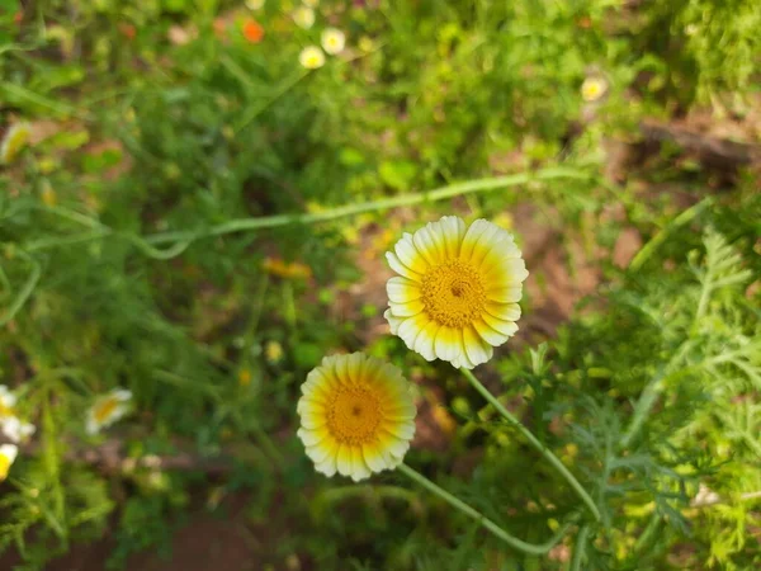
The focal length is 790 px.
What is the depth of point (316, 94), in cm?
50.0
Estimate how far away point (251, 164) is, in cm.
48.3
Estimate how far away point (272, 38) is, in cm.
54.2
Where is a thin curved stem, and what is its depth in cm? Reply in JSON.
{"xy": [483, 518], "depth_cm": 28.3}
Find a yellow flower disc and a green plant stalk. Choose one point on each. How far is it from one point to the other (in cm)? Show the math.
Yellow flower disc: at (455, 289), depth: about 27.3 cm
Green plant stalk: at (289, 220), depth: about 39.1 cm
Difference in the image plane: about 7.8 cm
Depth difference = 39.1 - 27.3 = 11.8 cm
Total distance = sqrt(difference in the image plane^2 + depth difference^2) = sqrt(7.8^2 + 11.8^2) = 14.1 cm
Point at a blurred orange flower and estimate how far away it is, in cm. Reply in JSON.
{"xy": [286, 268], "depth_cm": 47.5}
